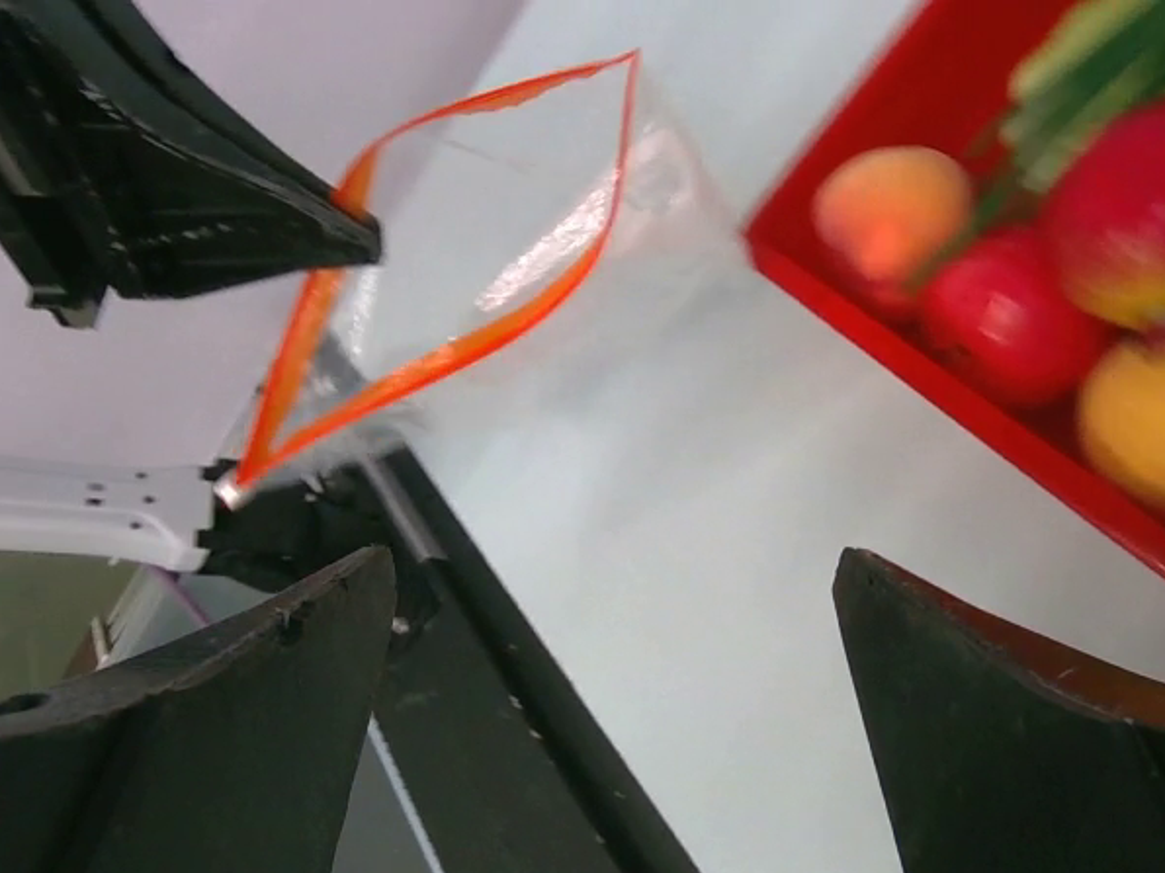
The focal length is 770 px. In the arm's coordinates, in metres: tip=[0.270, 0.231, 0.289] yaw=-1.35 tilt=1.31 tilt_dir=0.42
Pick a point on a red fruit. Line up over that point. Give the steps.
Red fruit: at (999, 321)
Where the gripper would land: (959, 671)
Error right in the picture ≈ 0.054 m
Error up in the picture ≈ 0.128 m
Picture right, in the arm's axes = (cos(yaw), sin(yaw)) = (cos(-1.35), sin(-1.35)) = (0.219, -0.976)
Picture up, in the arm's axes = (-sin(yaw), cos(yaw)) = (0.976, 0.219)
Move = error right × picture right + error up × picture up = 0.054 × (0.219, -0.976) + 0.128 × (0.976, 0.219) = (0.137, -0.025) m
Target = tip + move = (0.270, 0.231) + (0.137, -0.025) = (0.407, 0.206) m
Distance to move = √(0.137² + (-0.025)²) = 0.139 m
Lined up to begin with (within 0.02 m)? 0.139 ≥ 0.02, so no
